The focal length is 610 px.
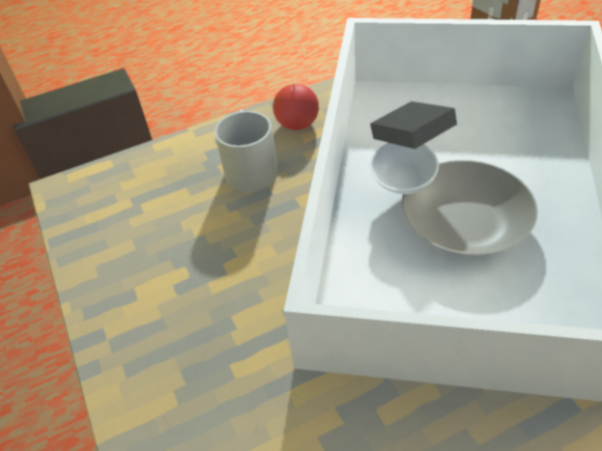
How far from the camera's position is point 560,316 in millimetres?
745

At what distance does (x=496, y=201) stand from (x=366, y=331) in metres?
0.343

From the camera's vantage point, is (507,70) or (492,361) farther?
(507,70)

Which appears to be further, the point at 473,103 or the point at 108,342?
the point at 473,103

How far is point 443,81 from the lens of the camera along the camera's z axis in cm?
108.2

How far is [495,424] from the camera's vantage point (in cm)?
66.4

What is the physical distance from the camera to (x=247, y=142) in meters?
0.974

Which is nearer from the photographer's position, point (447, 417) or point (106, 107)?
point (447, 417)

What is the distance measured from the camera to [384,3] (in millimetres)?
2600

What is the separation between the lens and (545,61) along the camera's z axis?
102.1 centimetres

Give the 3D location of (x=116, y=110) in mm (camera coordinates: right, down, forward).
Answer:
(-564, -351, 1867)

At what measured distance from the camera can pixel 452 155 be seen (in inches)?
37.63

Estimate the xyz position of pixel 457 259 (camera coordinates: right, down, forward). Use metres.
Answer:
(0.210, 0.045, 0.817)

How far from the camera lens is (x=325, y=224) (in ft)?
2.723

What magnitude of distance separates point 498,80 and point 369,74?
0.733ft

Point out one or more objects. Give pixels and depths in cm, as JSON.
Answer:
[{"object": "box", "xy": [414, 124], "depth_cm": 84.5}, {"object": "bowl", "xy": [472, 209], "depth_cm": 87.1}, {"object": "mug", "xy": [246, 159], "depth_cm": 89.4}]

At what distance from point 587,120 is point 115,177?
0.752m

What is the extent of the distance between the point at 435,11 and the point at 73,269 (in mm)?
2105
